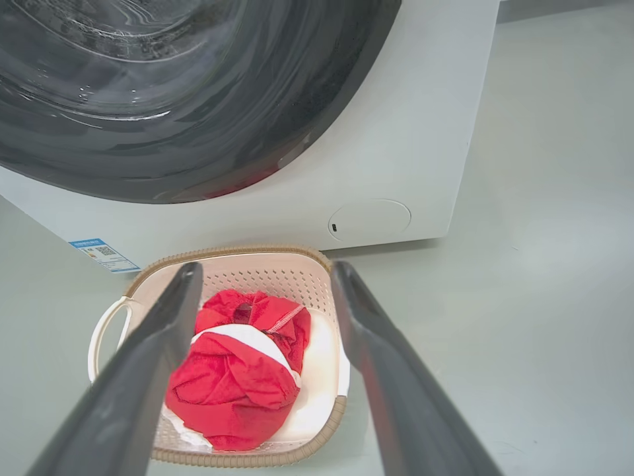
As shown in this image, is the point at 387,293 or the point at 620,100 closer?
the point at 387,293

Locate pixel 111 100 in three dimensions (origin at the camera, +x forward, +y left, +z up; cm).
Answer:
(31.7, 20.9, 14.2)

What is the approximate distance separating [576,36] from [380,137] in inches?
28.94

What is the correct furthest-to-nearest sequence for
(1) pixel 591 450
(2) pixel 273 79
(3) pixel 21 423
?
(3) pixel 21 423 → (1) pixel 591 450 → (2) pixel 273 79

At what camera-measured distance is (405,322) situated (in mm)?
487

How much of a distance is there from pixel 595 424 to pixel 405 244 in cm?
32.5

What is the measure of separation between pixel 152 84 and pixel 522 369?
54.0cm

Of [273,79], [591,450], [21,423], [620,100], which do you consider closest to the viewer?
[273,79]

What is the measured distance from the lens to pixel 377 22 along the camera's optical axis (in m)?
0.256

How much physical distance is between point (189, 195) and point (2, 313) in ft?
2.359

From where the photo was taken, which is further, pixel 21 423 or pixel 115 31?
pixel 21 423

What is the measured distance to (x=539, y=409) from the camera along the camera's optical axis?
395mm

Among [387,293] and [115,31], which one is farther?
[387,293]

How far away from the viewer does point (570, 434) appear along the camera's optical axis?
14.74 inches

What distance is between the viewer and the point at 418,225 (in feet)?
1.639

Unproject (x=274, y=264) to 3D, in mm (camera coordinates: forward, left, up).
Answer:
(416, 56, -34)

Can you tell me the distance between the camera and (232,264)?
0.425 meters

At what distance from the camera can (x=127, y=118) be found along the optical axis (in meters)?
0.324

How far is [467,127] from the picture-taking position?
0.368 m

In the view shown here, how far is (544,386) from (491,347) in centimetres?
7.0

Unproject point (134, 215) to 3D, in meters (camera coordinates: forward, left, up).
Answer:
(0.457, 0.271, 0.035)

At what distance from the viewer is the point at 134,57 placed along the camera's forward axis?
30.5cm

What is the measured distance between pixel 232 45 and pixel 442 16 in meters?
0.172
